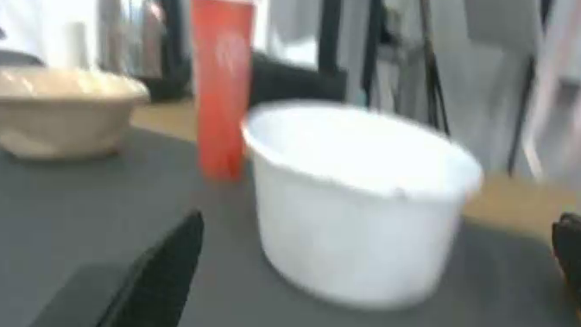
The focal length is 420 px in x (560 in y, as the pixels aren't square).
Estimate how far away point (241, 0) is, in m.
0.488
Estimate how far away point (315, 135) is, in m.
0.512
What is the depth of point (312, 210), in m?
0.335
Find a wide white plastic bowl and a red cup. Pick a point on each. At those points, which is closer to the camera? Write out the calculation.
Wide white plastic bowl: pixel (362, 189), depth: about 31.3 cm
Red cup: pixel (221, 21), depth: about 48.8 cm
Depths: 31.3 < 48.8
Closer: wide white plastic bowl
